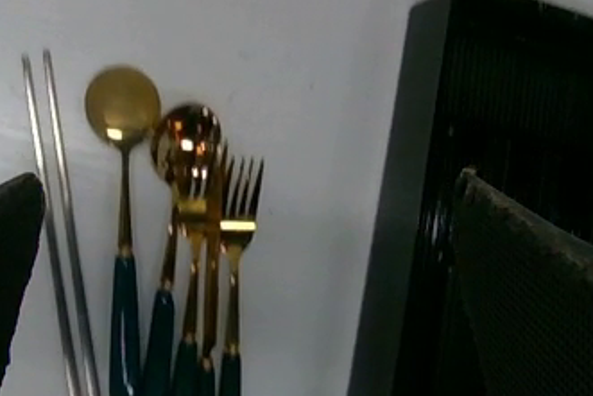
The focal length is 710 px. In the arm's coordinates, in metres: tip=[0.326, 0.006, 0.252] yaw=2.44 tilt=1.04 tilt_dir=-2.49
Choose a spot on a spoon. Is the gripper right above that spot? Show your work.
Spoon: pixel (122, 101)
Spot straight below the gripper: (109, 186)
Offset right in the picture ≈ 0.005 m
Offset up in the picture ≈ 0.046 m
Picture right, in the arm's axes = (cos(yaw), sin(yaw)) = (cos(2.44), sin(2.44)) = (-0.764, 0.645)
Picture up, in the arm's axes = (-sin(yaw), cos(yaw)) = (-0.645, -0.764)
Move = offset right * picture right + offset up * picture up = 0.005 * (-0.764, 0.645) + 0.046 * (-0.645, -0.764) = (-0.033, -0.032) m
Target = tip + move = (0.326, 0.006) + (-0.033, -0.032) = (0.293, -0.026) m
Length of the move = sqrt((-0.033)^2 + (-0.032)^2) = 0.046 m
Lined up (within 0.02 m)? 0.046 >= 0.02, so no
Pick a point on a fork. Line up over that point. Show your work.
Fork: pixel (242, 194)
Spot straight below the gripper: (109, 186)
Offset right in the picture ≈ 0.075 m
Offset up in the picture ≈ -0.003 m
Picture right, in the arm's axes = (cos(yaw), sin(yaw)) = (cos(2.44), sin(2.44)) = (-0.764, 0.645)
Picture up, in the arm's axes = (-sin(yaw), cos(yaw)) = (-0.645, -0.764)
Move = offset right * picture right + offset up * picture up = 0.075 * (-0.764, 0.645) + (-0.003) * (-0.645, -0.764) = (-0.055, 0.051) m
Target = tip + move = (0.326, 0.006) + (-0.055, 0.051) = (0.271, 0.057) m
Length of the move = sqrt((-0.055)^2 + 0.051^2) = 0.075 m
Lined up already (within 0.02 m)? 0.075 >= 0.02, so no
